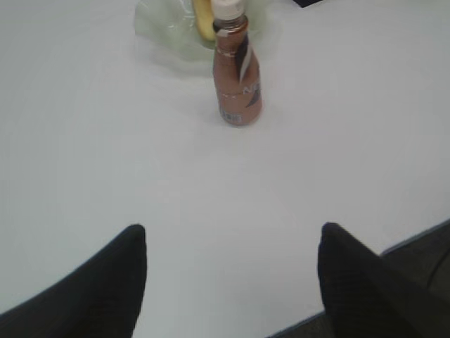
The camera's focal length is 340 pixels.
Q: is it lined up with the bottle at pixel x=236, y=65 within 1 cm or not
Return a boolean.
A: false
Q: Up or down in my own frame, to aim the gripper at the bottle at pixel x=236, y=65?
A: up
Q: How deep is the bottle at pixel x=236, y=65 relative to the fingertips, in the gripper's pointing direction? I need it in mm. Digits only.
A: 302
